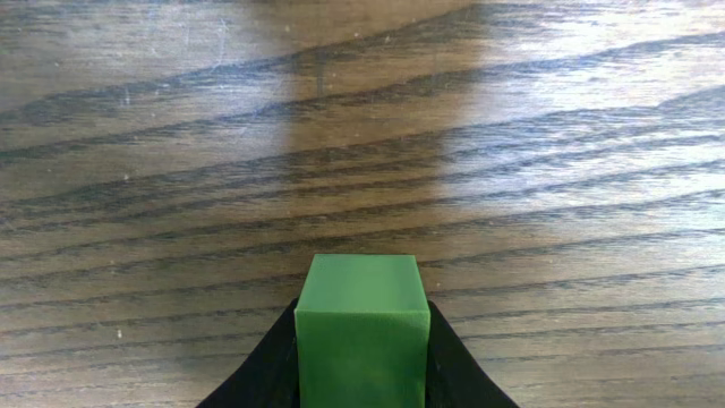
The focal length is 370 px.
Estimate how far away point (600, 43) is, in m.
0.081
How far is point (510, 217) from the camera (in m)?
0.092
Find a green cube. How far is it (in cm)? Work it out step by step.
Pixel: (360, 312)
Endpoints: (296, 331), (428, 331)
Apparent size = 428 - 296 = 132 px
Actual size ≈ 2.6 cm
Distance from the camera = focal length · actual size / apparent size = 370 · 2.6 / 132 = 7.3 cm
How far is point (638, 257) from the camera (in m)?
0.095
